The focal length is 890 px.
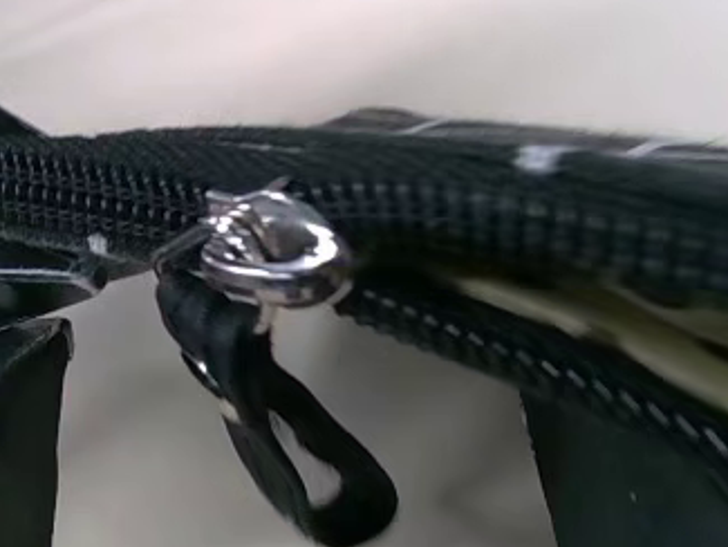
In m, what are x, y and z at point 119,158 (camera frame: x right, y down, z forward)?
(-0.023, -0.011, 0.079)

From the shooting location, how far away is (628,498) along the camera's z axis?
8.0 centimetres

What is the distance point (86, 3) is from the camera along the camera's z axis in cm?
24.6

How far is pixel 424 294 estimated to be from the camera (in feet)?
0.23

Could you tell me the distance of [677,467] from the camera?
7.4cm

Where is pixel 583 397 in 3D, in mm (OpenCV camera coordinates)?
(16, 9, 70)

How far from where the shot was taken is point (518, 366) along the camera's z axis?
0.07 m

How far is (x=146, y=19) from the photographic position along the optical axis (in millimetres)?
237

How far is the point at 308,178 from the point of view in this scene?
0.07 meters

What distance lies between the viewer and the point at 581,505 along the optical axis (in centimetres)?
8.8

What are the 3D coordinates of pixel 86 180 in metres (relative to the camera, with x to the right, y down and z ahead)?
(-0.026, -0.009, 0.079)

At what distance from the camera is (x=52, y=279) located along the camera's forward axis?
0.313 feet
